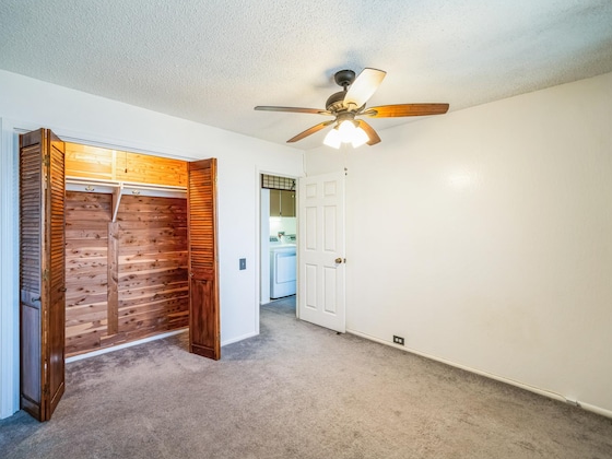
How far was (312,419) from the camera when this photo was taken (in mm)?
2069

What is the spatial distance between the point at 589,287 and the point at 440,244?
3.58ft

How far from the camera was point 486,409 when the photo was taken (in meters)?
2.23

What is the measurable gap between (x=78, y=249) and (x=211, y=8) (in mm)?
2836

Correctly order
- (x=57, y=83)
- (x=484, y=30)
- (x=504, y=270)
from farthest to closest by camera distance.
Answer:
(x=504, y=270)
(x=57, y=83)
(x=484, y=30)

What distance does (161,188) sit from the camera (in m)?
3.33

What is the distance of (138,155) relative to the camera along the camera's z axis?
3.15m

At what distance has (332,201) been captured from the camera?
3869 mm

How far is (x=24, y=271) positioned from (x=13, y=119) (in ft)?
3.65

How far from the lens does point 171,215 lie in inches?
146

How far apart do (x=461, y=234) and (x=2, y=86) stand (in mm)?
3924

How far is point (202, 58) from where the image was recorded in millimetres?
1930

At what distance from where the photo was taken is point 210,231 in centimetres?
296

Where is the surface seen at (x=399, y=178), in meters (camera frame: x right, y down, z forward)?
(1.03, -0.56, 3.28)

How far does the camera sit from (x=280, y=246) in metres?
5.52

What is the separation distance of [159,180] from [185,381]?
2170 millimetres

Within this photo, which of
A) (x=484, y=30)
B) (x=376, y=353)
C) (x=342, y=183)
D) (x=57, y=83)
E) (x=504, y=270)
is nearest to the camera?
(x=484, y=30)

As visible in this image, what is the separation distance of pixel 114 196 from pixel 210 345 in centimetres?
195

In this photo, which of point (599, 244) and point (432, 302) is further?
point (432, 302)

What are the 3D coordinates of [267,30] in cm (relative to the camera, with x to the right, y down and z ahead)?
(-23, -114, 166)

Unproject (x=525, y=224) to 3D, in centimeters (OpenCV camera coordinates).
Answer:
(183, -4, 252)

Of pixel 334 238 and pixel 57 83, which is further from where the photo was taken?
pixel 334 238
